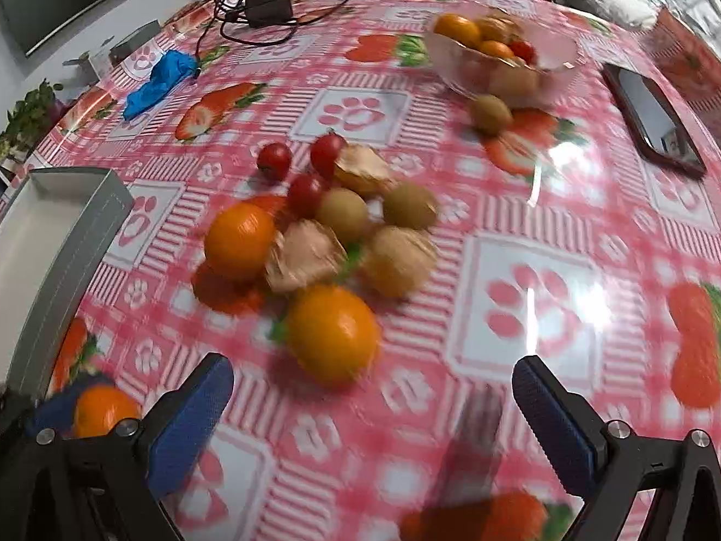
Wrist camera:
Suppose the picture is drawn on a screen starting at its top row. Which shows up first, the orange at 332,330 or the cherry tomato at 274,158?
the cherry tomato
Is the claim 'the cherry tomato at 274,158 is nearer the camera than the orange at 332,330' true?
no
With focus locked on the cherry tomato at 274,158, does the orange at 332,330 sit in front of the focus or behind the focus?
in front of the focus
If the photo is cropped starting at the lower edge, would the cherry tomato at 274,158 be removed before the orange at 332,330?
no
